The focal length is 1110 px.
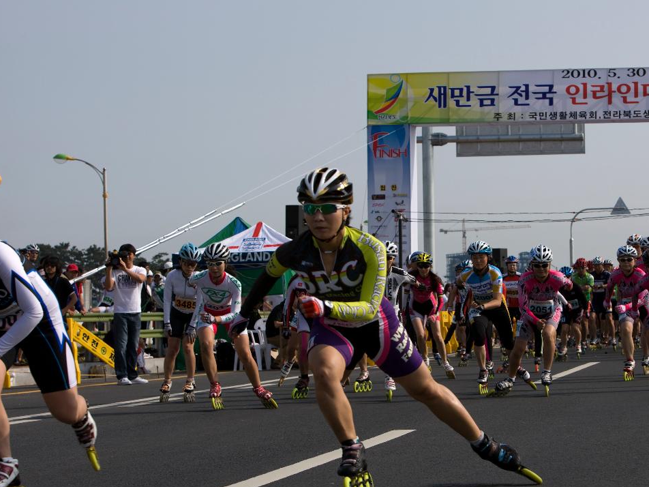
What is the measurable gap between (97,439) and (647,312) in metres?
8.69

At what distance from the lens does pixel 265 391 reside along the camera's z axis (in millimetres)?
12651

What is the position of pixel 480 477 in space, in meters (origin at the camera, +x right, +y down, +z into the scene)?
(1.00, 1.49, 7.08)

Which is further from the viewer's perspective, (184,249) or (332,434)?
(184,249)

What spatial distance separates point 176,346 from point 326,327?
7.96 metres

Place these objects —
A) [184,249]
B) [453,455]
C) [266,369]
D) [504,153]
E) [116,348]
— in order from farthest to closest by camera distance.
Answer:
[504,153] > [266,369] > [116,348] > [184,249] > [453,455]

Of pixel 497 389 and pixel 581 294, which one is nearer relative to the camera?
pixel 497 389

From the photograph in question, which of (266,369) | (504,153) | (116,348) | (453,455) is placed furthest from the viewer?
(504,153)

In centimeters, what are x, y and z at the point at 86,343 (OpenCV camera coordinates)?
(-419, 176, 1966)

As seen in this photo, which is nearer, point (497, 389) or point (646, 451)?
point (646, 451)

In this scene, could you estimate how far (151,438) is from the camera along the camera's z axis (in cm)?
985

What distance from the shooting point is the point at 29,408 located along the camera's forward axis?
43.3 ft

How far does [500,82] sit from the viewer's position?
42.8 m

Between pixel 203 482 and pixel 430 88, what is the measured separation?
36.9 m

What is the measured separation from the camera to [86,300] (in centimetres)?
2711

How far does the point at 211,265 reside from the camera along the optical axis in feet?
42.2

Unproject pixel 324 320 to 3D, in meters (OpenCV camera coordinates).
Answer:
(0.00, 0.44, 6.42)

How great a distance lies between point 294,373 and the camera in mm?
21501

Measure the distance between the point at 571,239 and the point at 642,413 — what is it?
69.6 meters

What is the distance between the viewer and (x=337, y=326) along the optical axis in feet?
21.1

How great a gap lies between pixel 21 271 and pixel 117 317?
41.5 feet

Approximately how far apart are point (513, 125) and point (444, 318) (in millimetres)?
14553

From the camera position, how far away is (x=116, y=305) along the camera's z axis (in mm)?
18714
